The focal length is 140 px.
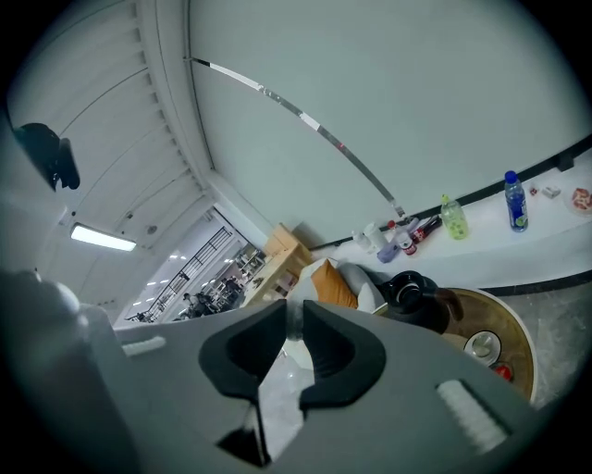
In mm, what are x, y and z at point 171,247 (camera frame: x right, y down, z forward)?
(-2824, 363, 2549)

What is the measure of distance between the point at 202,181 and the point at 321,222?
246.1cm

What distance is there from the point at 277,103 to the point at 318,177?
50.2 cm

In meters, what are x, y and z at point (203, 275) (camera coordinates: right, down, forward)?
(-3.325, 1.582, 4.404)

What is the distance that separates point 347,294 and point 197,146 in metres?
2.455

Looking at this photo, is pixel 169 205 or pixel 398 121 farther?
pixel 169 205

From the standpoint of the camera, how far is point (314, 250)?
6.256 feet

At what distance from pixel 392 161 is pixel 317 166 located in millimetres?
425

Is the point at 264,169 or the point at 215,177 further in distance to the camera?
the point at 215,177

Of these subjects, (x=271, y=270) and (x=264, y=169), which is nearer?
(x=264, y=169)

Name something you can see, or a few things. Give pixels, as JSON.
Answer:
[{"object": "tea bag", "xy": [278, 399]}]

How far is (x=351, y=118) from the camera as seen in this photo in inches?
18.44

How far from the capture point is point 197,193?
8.809 feet

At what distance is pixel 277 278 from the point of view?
4.176 ft

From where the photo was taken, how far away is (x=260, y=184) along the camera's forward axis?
1452 mm

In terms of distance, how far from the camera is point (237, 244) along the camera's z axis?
4560mm

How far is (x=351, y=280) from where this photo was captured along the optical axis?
0.824 metres

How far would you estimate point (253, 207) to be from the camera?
2141 millimetres
